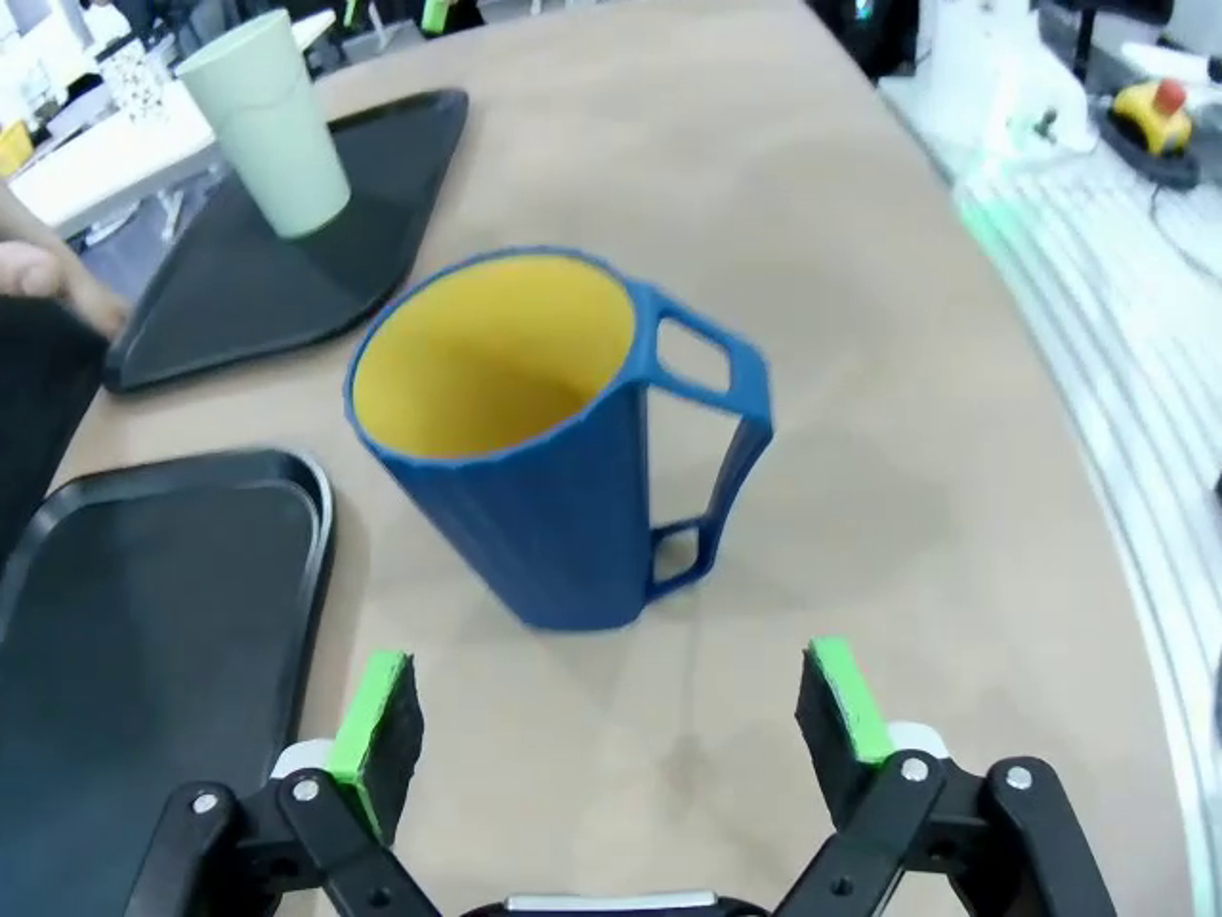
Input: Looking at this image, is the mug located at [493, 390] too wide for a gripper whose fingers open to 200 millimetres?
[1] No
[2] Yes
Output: 1
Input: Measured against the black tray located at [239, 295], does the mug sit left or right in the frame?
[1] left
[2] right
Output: 2
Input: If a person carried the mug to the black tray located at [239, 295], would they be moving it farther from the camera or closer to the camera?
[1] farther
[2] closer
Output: 1
